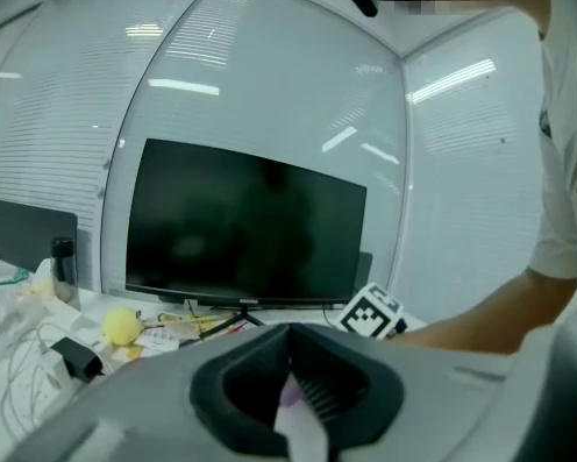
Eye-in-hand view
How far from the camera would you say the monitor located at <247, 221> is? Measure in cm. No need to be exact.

42 centimeters

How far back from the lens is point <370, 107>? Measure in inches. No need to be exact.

30 inches

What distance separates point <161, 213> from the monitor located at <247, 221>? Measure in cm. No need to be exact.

21 centimeters

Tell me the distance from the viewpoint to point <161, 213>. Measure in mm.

353 millimeters

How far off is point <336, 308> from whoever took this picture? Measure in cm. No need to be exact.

71 centimeters

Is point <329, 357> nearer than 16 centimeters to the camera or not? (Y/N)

Y

